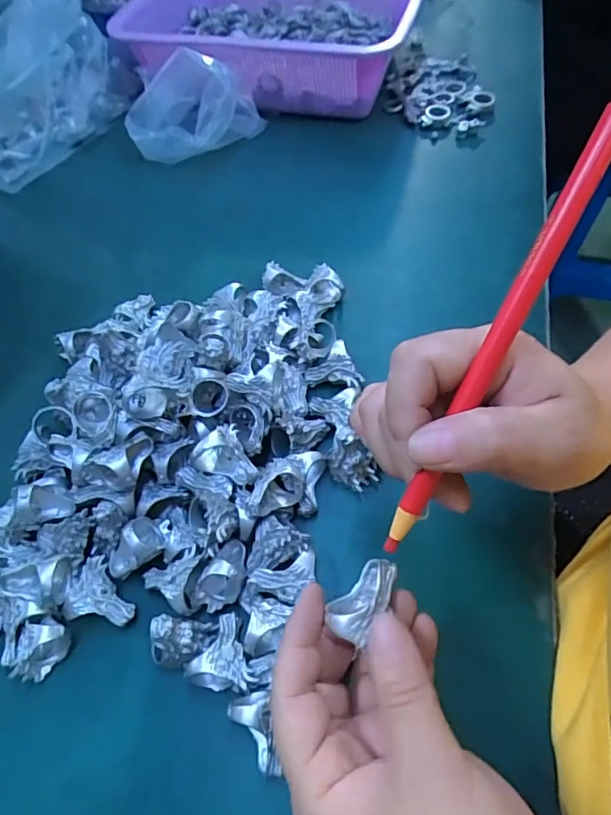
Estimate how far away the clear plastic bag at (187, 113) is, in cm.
49.0
